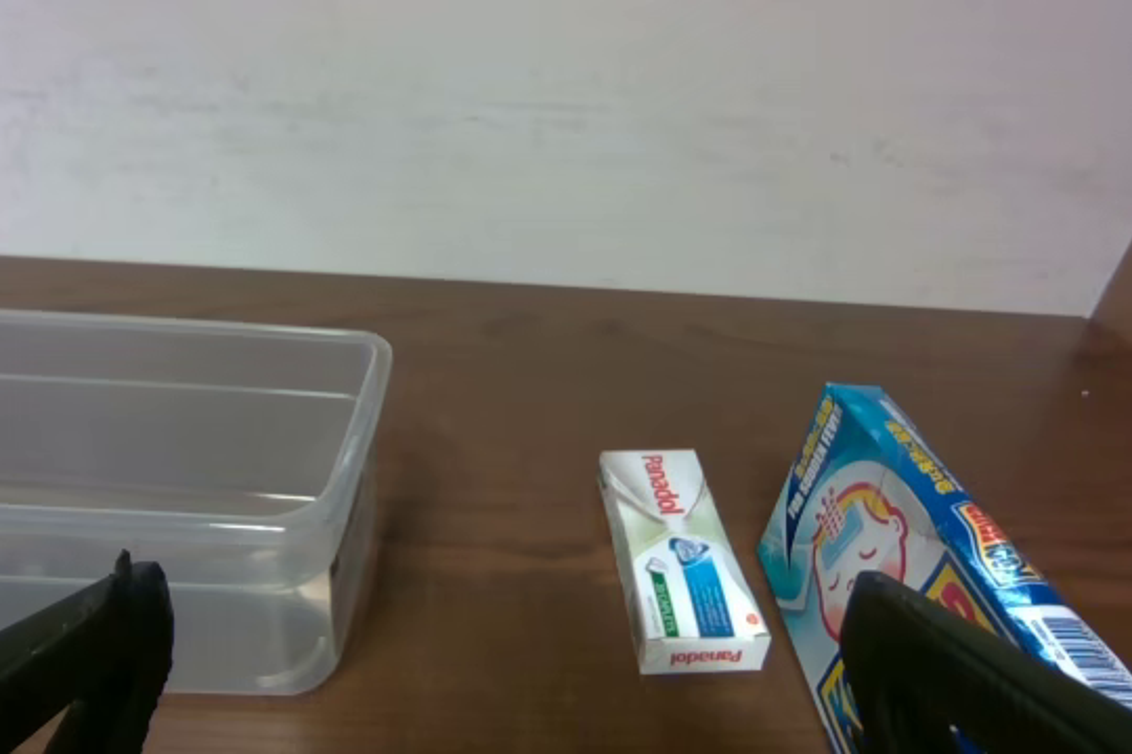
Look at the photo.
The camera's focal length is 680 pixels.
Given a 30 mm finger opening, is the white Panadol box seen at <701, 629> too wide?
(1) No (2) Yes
(2) Yes
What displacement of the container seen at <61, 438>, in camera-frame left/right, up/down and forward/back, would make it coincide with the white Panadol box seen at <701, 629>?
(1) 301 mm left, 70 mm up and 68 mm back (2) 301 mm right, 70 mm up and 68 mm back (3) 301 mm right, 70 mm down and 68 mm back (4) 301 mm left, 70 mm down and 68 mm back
(3) 301 mm right, 70 mm down and 68 mm back
